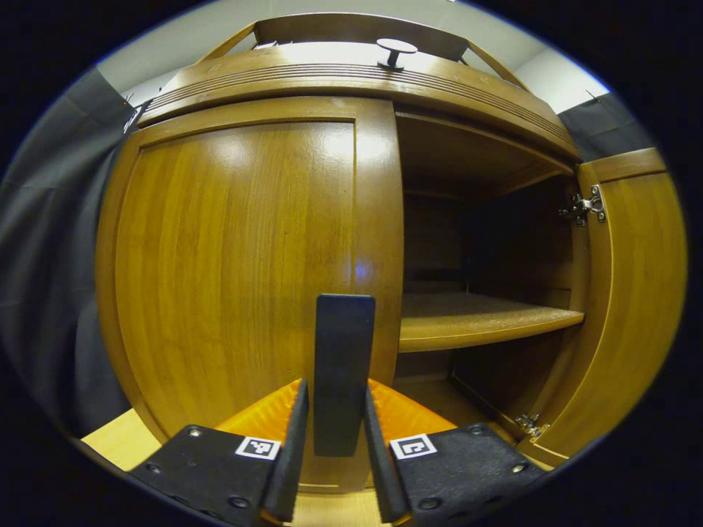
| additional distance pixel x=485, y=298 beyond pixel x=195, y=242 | 244 millimeters |
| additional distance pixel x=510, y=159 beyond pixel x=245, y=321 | 70 millimeters |
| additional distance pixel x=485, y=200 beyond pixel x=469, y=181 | 74 millimeters |
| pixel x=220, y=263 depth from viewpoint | 143 millimeters |
